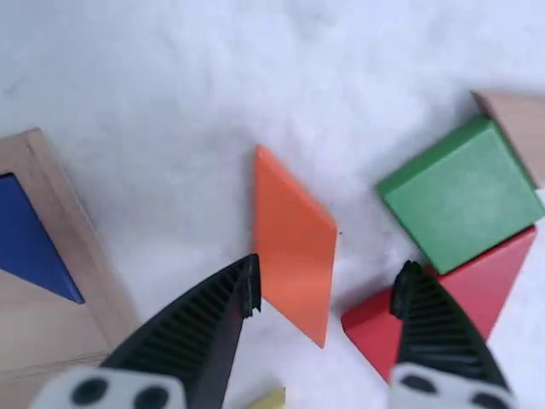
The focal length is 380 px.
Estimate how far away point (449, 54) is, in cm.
9.8
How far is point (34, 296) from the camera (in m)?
0.133
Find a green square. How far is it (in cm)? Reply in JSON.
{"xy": [460, 208], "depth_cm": 10.7}
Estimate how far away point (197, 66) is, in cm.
10.2
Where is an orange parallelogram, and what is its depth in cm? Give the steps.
Location: (294, 242)
Opposite edges: (253, 246), (335, 247)
Apparent span = √((335 − 253)² + (247 − 246)²) = 82 px
Physical span ≈ 2.5 cm
Depth = focal length × physical span / apparent span = 380 × 2.5 / 82 = 11.6 cm
